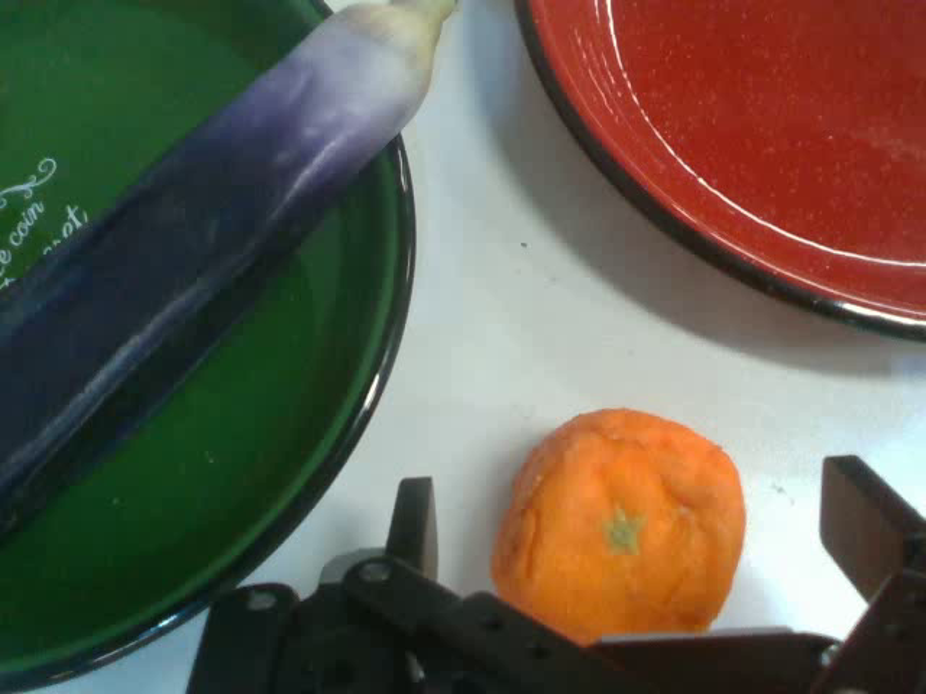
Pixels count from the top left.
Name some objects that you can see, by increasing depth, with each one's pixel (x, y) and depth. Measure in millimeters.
- purple eggplant: [183, 253], 201 mm
- red plate: [783, 142], 259 mm
- green plate: [93, 93], 266 mm

